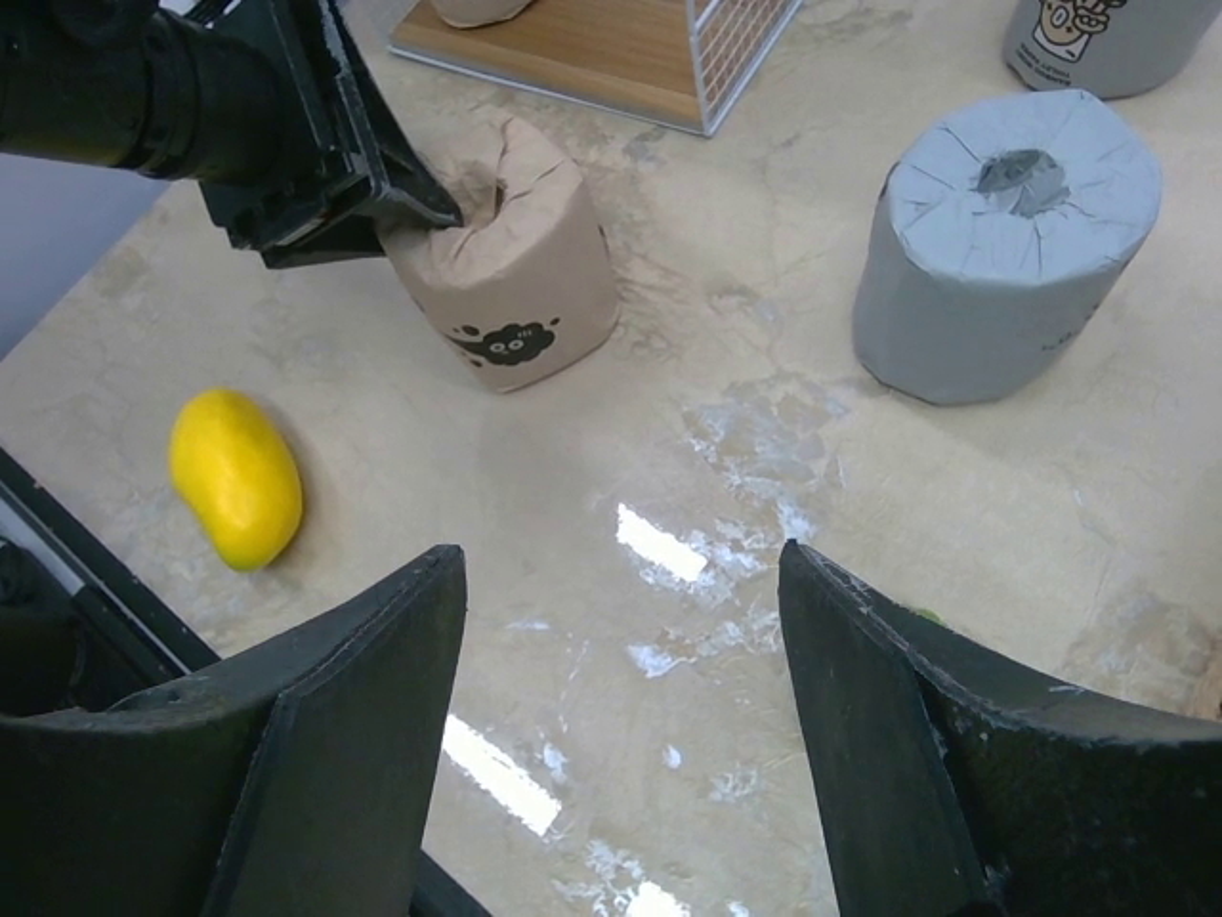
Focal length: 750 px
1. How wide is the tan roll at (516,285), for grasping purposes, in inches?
4.0 in
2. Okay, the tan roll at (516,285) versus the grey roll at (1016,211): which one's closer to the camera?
The grey roll
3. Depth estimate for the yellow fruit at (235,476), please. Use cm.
41.8 cm
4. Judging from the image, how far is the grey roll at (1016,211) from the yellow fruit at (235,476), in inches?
16.2 in
